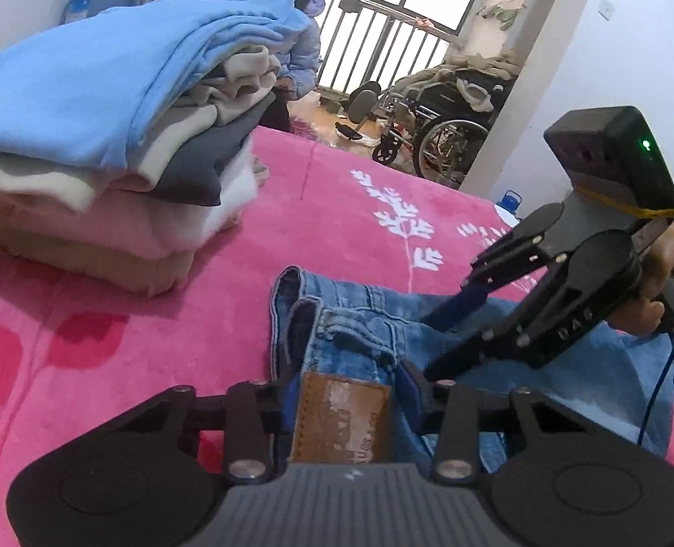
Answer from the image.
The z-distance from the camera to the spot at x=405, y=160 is 201.2 centimetres.
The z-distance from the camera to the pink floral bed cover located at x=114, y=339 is 16.6 centimetres.
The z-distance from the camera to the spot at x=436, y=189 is 50.0 centimetres.
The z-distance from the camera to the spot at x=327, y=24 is 227.0 centimetres.
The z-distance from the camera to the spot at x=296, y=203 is 33.8 centimetres.
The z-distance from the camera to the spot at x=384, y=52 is 241.2 centimetres.
